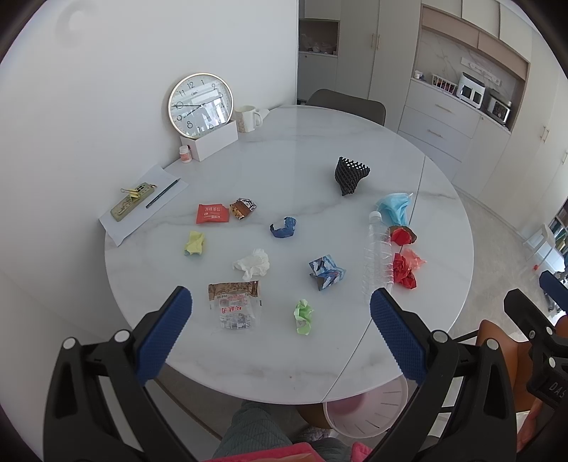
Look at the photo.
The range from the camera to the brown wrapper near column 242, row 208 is 0.53 meters.
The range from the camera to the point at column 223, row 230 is 0.51 meters.
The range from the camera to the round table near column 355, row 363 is 0.33 meters.
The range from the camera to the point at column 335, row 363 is 0.33 meters.
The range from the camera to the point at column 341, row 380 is 0.31 meters.
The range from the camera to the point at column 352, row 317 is 0.38 meters.
